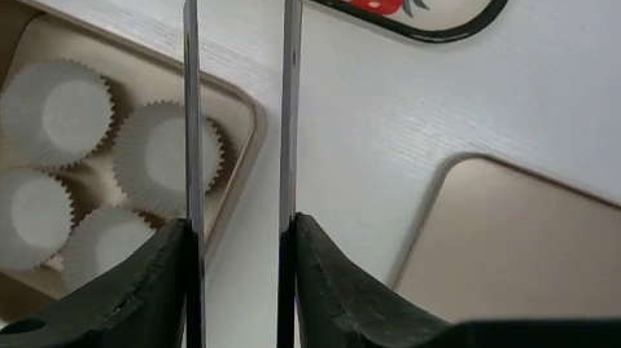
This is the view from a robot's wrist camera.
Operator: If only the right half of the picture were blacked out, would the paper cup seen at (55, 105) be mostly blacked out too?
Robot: No.
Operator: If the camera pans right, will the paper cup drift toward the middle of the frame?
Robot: No.
